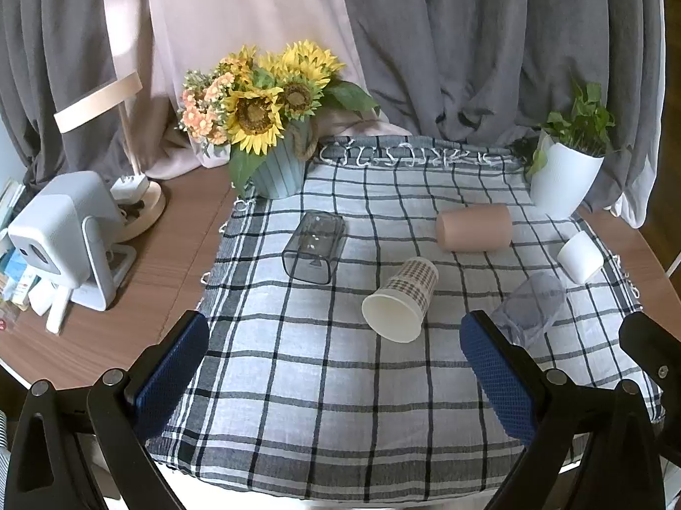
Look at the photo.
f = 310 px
From the viewpoint of someone facing the lens, which side is the white cup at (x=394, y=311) on when compared to the white potted plant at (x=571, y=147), left or right?
right
Suppose someone rolled the white cup directly at the white potted plant. Would it head toward the right or left of the photo?
right
